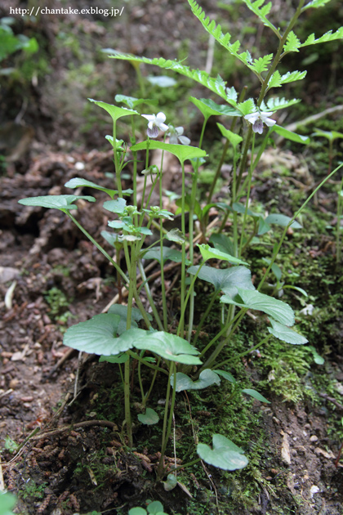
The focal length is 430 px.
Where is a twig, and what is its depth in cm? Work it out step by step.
Pixel: (76, 427)
Opposite edges: (32, 436), (113, 422)
Apparent size = sqrt((113 - 32)^2 + (436 - 422)^2) = 82 px
True size ≈ 4.6 cm
Distance = focal length * true size / apparent size = 430 * 4.6 / 82 = 24.1 cm
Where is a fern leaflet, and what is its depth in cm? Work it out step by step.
Pixel: (182, 70)
Opposite edges: (109, 55), (224, 87)
Apparent size = sqrt((224 - 109)^2 + (87 - 55)^2) = 119 px
True size ≈ 6.4 cm
Distance = focal length * true size / apparent size = 430 * 6.4 / 119 = 23.1 cm
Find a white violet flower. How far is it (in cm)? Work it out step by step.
Pixel: (260, 120)
Opposite edges: (244, 118), (275, 122)
Apparent size = sqrt((275 - 244)^2 + (122 - 118)^2) = 31 px
True size ≈ 1.7 cm
Distance = focal length * true size / apparent size = 430 * 1.7 / 31 = 23.6 cm
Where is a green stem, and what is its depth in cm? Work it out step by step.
Pixel: (182, 285)
Opposite edges: (182, 161), (182, 336)
Apparent size = 336 - 161 = 175 px
True size ≈ 9.3 cm
Distance = focal length * true size / apparent size = 430 * 9.3 / 175 = 22.9 cm
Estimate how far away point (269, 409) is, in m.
0.259
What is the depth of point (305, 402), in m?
0.275
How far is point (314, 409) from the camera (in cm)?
27.5
